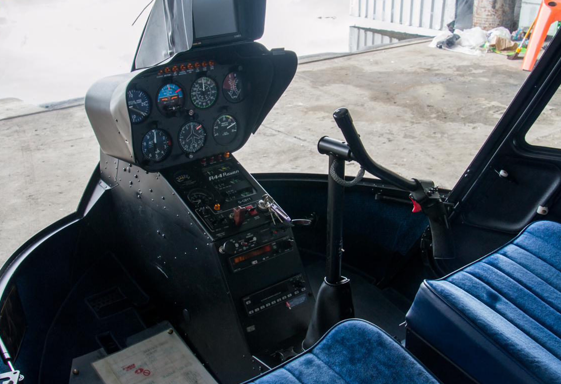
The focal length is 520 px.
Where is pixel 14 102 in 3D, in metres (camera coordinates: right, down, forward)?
(-2.84, -0.95, 5.46)

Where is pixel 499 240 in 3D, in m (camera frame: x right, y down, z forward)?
(0.82, 0.18, 1.98)

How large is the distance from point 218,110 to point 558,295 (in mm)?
1301

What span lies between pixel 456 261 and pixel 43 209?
102 inches

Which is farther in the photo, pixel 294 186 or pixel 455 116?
pixel 455 116

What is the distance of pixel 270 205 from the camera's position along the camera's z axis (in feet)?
6.24

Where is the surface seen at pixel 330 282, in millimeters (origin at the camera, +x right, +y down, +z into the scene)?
(149, 273, 1595)

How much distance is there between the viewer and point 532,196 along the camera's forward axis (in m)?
1.91

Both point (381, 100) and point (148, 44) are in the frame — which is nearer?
point (148, 44)

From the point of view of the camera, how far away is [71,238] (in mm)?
2100

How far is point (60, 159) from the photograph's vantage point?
412 centimetres

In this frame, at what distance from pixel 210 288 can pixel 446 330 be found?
815mm

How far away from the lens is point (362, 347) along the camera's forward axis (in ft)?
4.03

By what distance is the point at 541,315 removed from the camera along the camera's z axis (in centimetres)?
139

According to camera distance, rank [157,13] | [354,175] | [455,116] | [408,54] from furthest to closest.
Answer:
1. [408,54]
2. [455,116]
3. [354,175]
4. [157,13]

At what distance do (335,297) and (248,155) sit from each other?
9.57ft

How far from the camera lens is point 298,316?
1871 millimetres

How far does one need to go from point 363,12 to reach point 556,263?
749 cm

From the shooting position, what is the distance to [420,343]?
1.38 m

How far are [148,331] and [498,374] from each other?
4.41 feet

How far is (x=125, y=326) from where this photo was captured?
2.09 metres

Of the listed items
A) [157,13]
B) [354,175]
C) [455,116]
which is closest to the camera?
[157,13]

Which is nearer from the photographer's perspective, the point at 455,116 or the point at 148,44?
the point at 148,44
